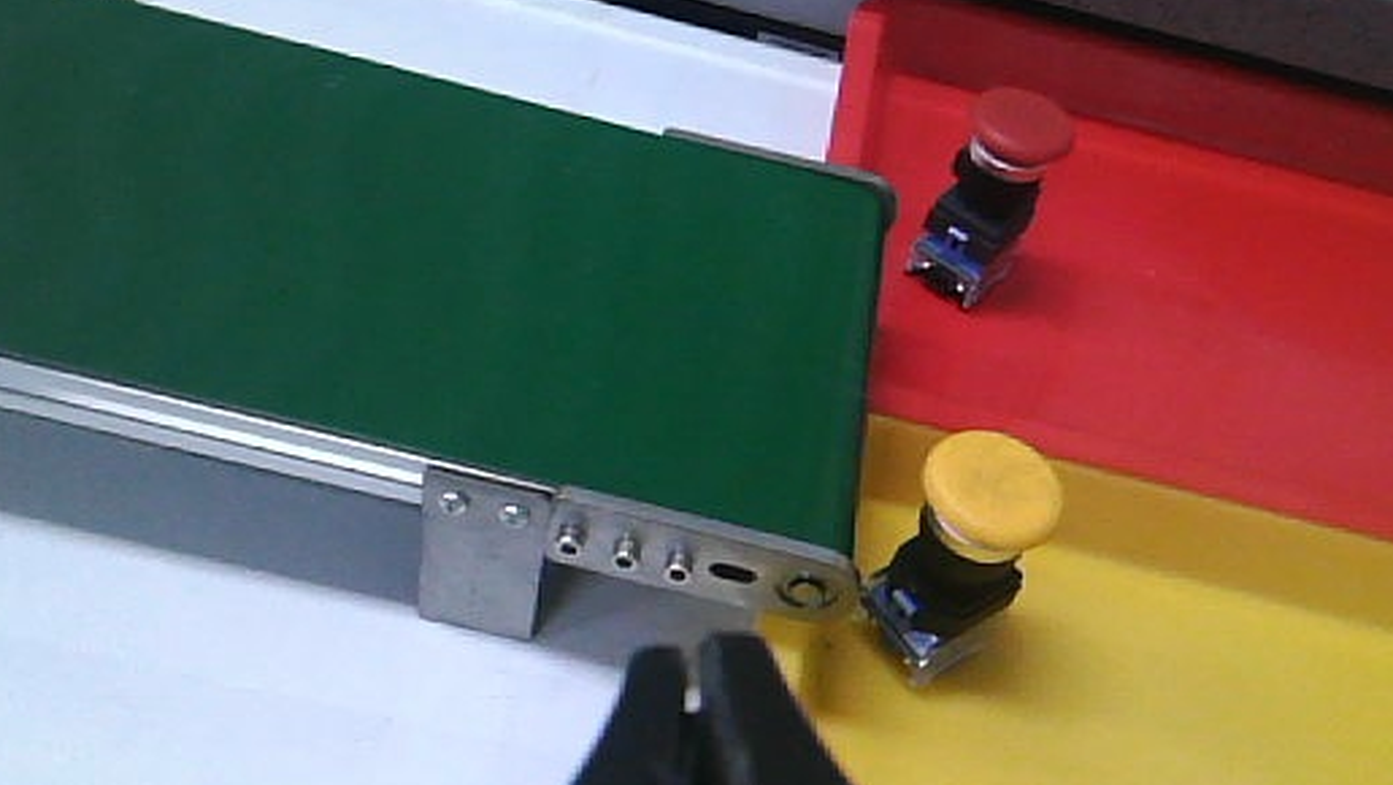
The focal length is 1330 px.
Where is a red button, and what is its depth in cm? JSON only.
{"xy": [1021, 128], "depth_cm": 45.8}
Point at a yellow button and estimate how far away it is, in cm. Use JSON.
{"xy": [991, 494], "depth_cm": 34.8}
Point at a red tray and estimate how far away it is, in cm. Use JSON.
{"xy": [1286, 293], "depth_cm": 54.2}
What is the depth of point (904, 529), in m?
0.431
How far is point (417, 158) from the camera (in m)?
0.406
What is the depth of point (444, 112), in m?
0.422
